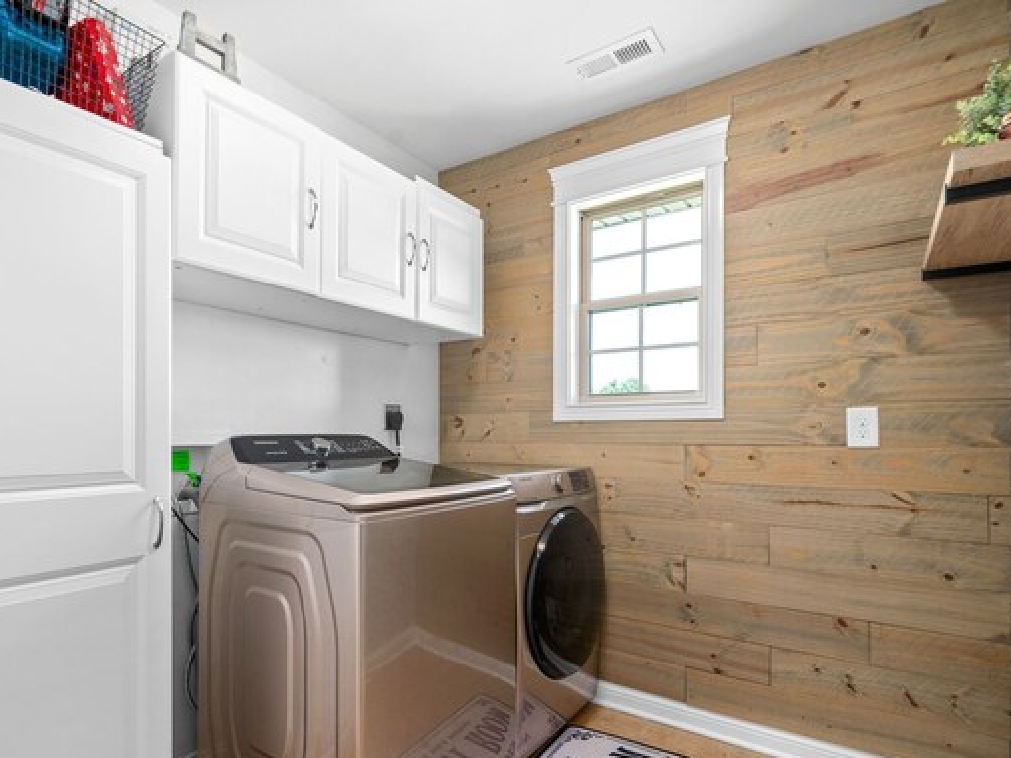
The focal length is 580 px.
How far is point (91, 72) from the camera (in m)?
1.34
